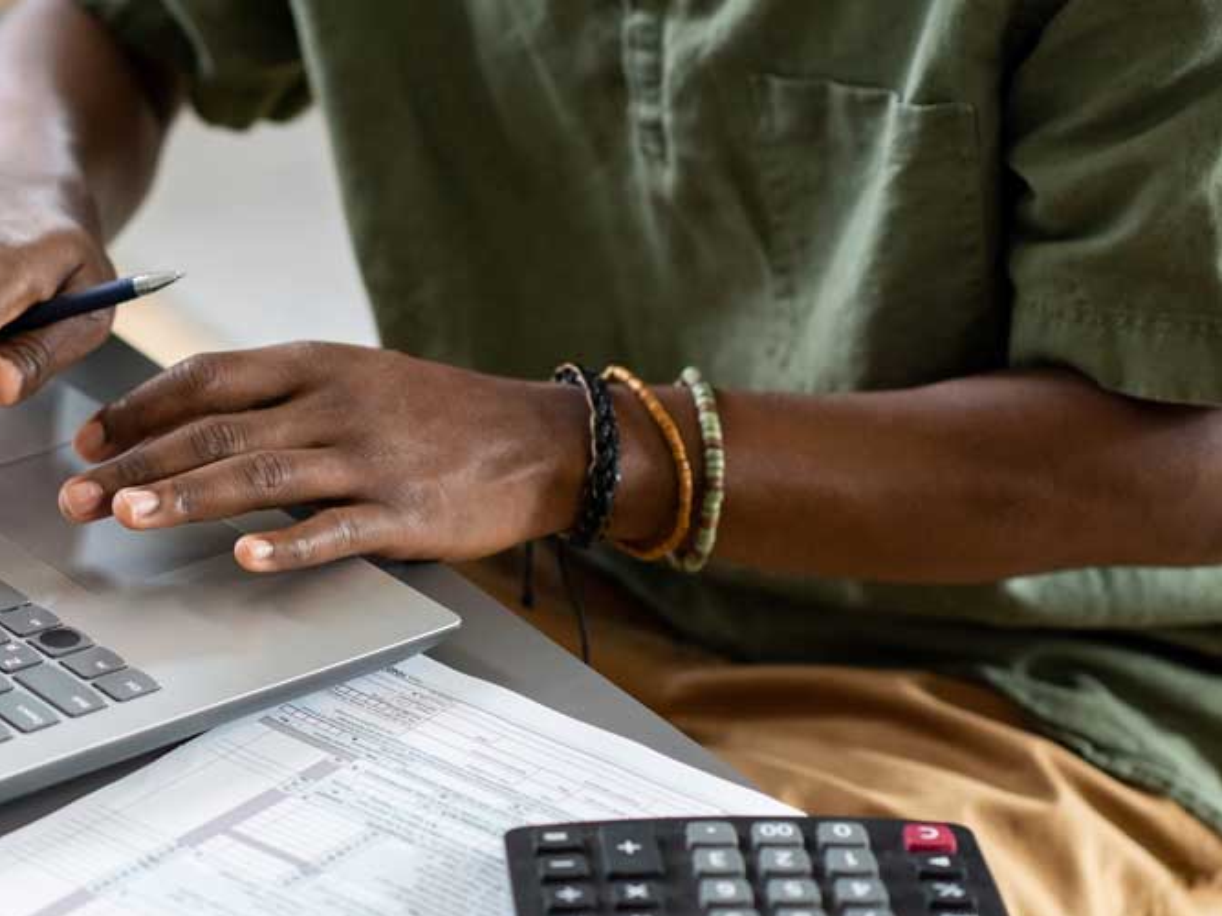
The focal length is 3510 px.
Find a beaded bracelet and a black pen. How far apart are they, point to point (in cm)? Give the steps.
Beaded bracelet: at (709, 471), depth ~ 116.8 cm
Black pen: at (88, 299), depth ~ 118.5 cm
Difference in the image plane ~ 21.5 cm
Depth difference = 118.5 - 116.8 = 1.7 cm
Total distance = sqrt(difference in the image plane**2 + depth difference**2) = sqrt(21.5**2 + 1.7**2) = 21.6 cm
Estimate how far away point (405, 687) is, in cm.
107.4
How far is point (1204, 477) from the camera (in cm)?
116.9
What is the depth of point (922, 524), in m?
1.195
